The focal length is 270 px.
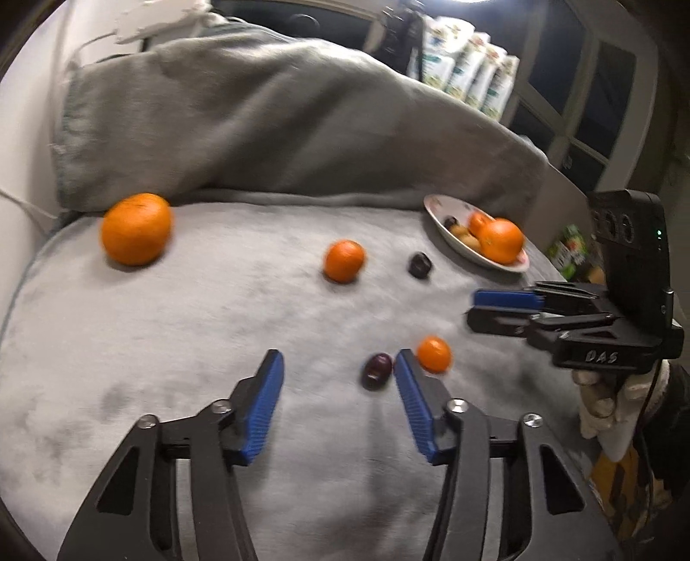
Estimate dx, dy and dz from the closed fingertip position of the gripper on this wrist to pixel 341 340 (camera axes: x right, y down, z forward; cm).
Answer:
(0.1, 0.4, 5.8)

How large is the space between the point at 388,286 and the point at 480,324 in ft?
0.338

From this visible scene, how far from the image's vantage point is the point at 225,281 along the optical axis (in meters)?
0.201

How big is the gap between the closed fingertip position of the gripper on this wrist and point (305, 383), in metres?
0.043

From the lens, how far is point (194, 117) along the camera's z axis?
203 millimetres

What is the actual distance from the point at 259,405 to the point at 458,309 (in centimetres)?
22.0

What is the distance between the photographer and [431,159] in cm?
34.3

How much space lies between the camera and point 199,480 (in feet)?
0.146

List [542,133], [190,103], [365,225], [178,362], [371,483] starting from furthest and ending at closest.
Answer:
[542,133], [365,225], [190,103], [178,362], [371,483]

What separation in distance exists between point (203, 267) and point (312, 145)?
19.1 cm

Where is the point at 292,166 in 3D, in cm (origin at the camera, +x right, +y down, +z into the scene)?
(-5.9, -14.8, 29.9)

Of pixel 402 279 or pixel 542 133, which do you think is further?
pixel 542 133

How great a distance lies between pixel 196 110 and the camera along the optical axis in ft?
0.652

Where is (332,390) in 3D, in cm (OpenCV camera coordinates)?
(-0.5, 6.5, 15.8)

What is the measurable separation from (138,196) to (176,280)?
0.088 meters

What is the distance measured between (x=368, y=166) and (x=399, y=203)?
0.087 meters

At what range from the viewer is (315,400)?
0.149 metres

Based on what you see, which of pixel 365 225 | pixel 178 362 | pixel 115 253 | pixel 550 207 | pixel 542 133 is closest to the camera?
pixel 178 362

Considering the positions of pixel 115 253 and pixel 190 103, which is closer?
pixel 115 253

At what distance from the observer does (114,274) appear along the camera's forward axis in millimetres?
170

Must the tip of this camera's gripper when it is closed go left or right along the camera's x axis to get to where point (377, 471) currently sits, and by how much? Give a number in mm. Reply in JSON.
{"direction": "right", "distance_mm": 21}

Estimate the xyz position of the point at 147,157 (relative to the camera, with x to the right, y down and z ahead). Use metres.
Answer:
(-0.210, -0.141, 0.206)

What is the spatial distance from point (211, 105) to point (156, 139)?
0.232ft

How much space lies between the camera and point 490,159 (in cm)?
36.7

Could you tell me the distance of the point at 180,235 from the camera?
0.226 metres

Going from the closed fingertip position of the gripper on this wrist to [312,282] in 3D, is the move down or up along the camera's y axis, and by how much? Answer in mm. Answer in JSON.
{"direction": "up", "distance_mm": 38}

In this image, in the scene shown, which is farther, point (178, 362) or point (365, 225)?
point (365, 225)
